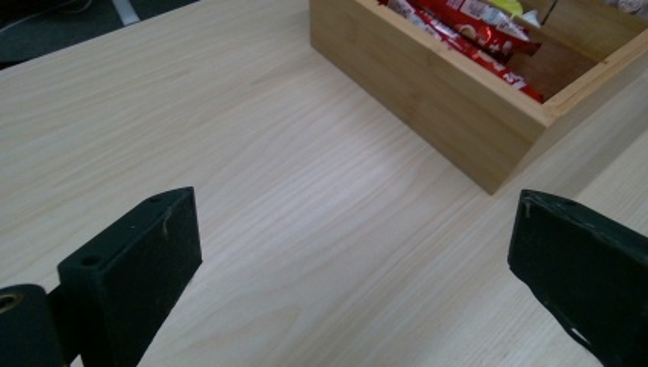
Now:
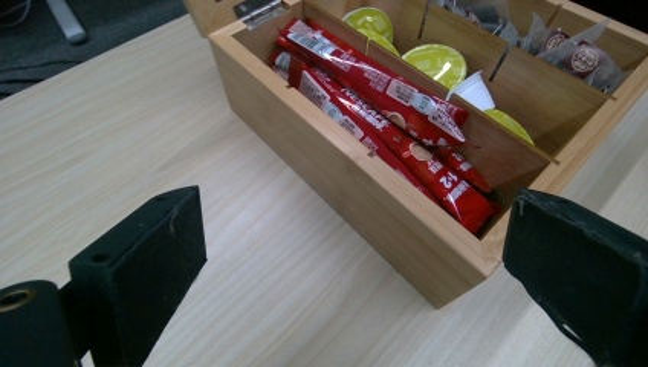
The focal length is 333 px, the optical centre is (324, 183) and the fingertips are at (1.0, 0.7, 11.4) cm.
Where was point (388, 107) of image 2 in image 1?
[462, 21]
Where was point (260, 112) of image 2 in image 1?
[345, 35]
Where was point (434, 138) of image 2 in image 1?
[500, 42]
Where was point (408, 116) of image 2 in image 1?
[478, 28]
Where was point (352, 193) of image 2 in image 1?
[426, 90]
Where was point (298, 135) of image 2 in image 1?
[382, 46]
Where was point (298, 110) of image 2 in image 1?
[388, 19]
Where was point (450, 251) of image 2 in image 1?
[515, 113]
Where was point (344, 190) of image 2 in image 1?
[418, 90]
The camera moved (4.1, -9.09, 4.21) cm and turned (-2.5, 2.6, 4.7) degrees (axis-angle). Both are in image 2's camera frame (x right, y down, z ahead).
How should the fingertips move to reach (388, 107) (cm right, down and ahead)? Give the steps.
Same point in image 1: (462, 21)
Lens distortion: small
Corrected for the turn = (462, 21) rotated by (2.5, -2.6, -4.7) degrees = (433, -5)
Disparity in y = -5 - 107 = -112 px
Pixels from centre = -5 - 183 = -188 px
Depth = (focal length · move down - pixels from centre · move ahead) / disparity = (333 · (-9.09) - (-188) · 4.21) / (-112) = (-3026.97 - (-791.48)) / (-112) = -2235.49 / (-112) = 20.0 cm
Right of the camera = (x - centre x) · depth / focal length = (388 - 324) · 20.0 / 333 = 3.8 cm
Down from the camera = (y - centre y) · depth / focal length = (107 - 183) · 20.0 / 333 = -4.6 cm
From the fingertips = (right, down, depth) - fingertips = (3.8, -4.6, 20.0) - (1.0, 0.7, 11.4) = (2.8, -5.3, 8.6) cm
If I closed now, would that point be between the fingertips? no
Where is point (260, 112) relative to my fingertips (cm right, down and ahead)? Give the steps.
Same point in image 1: (345, 35)
Lens distortion: small
Corrected for the turn = (345, 35) rotated by (2.5, -2.6, -4.7) degrees = (317, 17)
Disparity in y = 17 - 112 = -95 px
Pixels from centre = 17 - 183 = -166 px
Depth = (focal length · move down - pixels from centre · move ahead) / disparity = (333 · (-9.09) - (-166) · 4.21) / (-95) = (-3026.97 - (-698.86)) / (-95) = -2328.11 / (-95) = 24.5 cm
Right of the camera = (x - centre x) · depth / focal length = (260 - 324) · 24.5 / 333 = -4.7 cm
Down from the camera = (y - centre y) · depth / focal length = (112 - 183) · 24.5 / 333 = -5.2 cm
From the fingertips = (right, down, depth) - fingertips = (-4.7, -5.2, 24.5) - (1.0, 0.7, 11.4) = (-5.7, -5.9, 13.1) cm
If I closed now, would that point be between the fingertips? no
